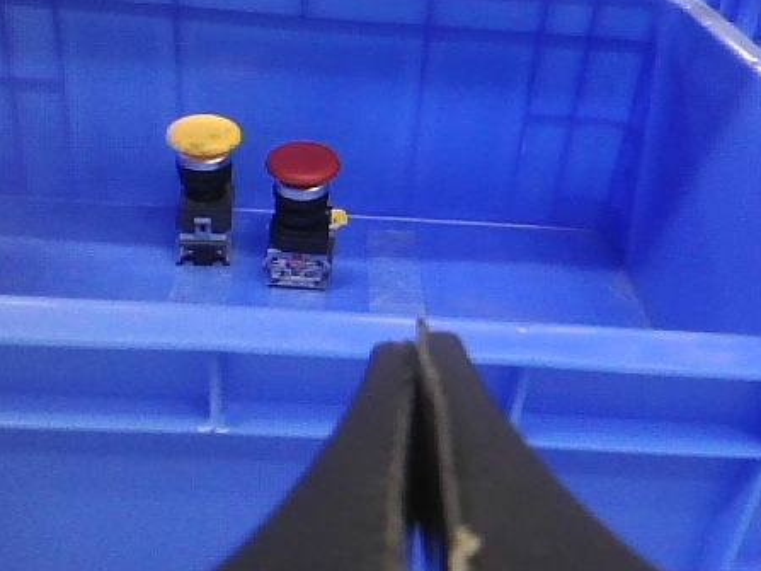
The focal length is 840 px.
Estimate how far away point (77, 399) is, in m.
0.19
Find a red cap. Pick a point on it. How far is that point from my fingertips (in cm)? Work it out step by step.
Where the fingertips would meet: at (423, 401), depth ≈ 11.7 cm
Red cap: at (295, 164), depth ≈ 43.1 cm
Ahead = object depth - fingertip depth = 43.1 - 11.7 = 31.4 cm
Right of the fingertips ≈ -5.8 cm
Down from the fingertips ≈ -3.5 cm
Straight-line distance = sqrt(ahead^2 + right^2 + down^2) = sqrt(31.4^2 + (-5.8)^2 + (-3.5)^2) = 32.1 cm
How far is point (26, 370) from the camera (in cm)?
18.4
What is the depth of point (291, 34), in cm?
46.5
